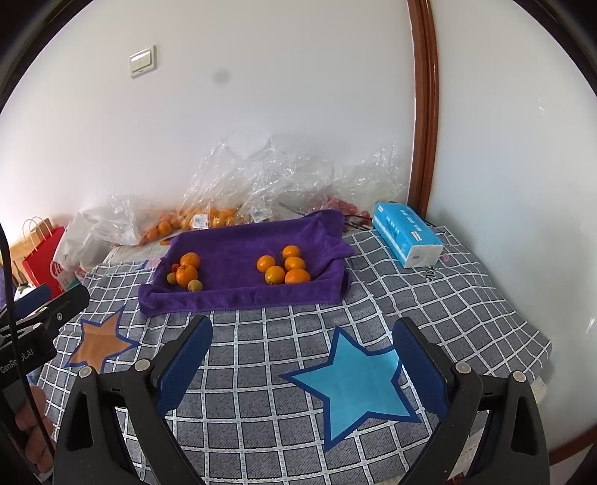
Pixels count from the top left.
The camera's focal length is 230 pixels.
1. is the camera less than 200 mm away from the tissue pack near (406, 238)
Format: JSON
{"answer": false}
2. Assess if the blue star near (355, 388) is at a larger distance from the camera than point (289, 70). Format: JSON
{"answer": false}
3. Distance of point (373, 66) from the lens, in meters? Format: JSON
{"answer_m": 0.453}
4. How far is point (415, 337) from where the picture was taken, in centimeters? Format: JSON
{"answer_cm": 8.7}
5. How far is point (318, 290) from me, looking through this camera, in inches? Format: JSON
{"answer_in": 13.6}
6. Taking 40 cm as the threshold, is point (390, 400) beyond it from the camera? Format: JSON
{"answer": false}
